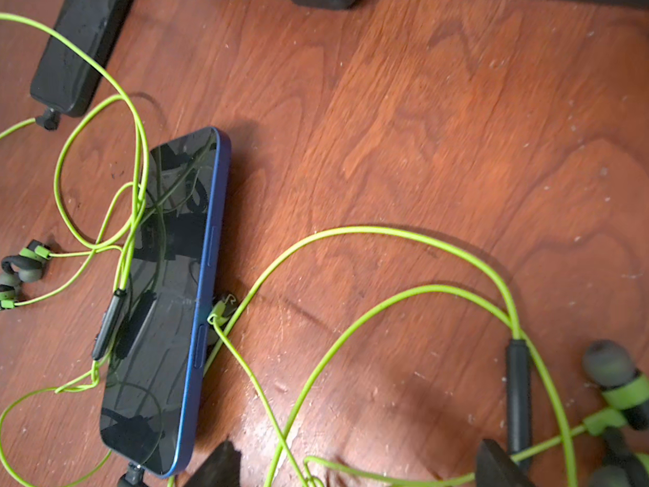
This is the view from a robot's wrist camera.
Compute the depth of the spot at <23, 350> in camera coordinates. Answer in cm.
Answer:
The camera is 24.1cm from the spot at <23, 350>.
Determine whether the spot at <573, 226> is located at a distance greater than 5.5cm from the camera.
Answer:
yes
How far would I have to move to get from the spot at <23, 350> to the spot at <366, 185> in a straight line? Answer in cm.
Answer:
I get 24.2cm.
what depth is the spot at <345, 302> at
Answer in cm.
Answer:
Depth: 14.2cm.
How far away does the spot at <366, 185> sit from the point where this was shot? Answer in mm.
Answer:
Estimated at 147mm.
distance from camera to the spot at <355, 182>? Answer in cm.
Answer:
Maybe 15.0cm.
